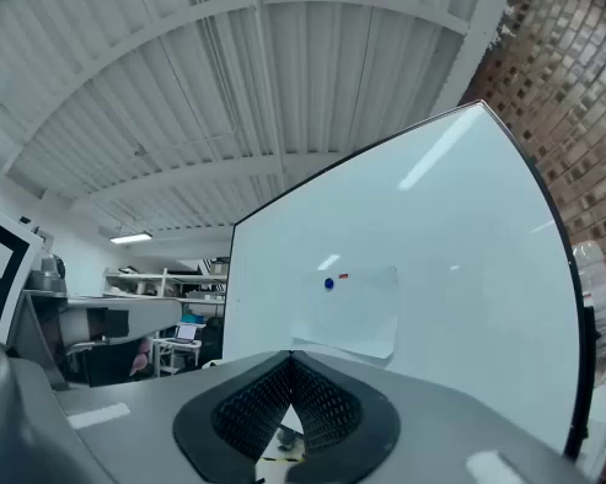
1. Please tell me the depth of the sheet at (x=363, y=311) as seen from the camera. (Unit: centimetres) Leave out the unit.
41.5
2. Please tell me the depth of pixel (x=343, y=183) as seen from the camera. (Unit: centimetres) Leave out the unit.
57.8
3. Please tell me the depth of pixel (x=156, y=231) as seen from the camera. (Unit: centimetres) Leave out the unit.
331.3
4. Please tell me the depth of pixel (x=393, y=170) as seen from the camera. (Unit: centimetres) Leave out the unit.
47.5
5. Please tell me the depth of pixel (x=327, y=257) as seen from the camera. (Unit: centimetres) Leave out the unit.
53.2
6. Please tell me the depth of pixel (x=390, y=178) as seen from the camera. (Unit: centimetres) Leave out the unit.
47.7
